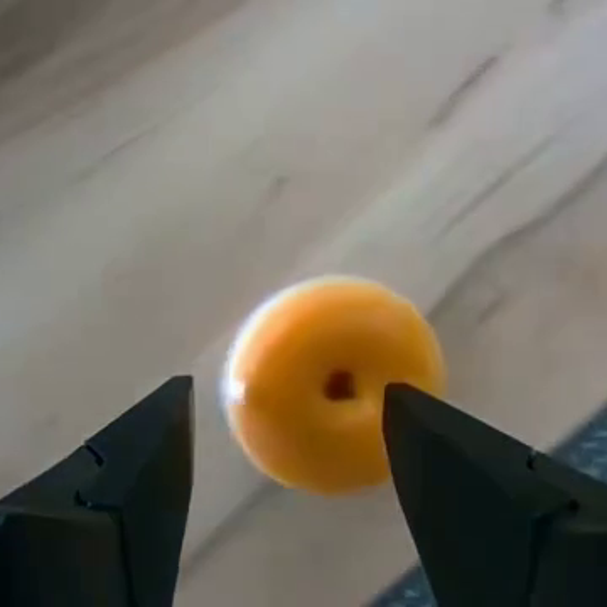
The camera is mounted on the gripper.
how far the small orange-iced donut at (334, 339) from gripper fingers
around 0.023 metres
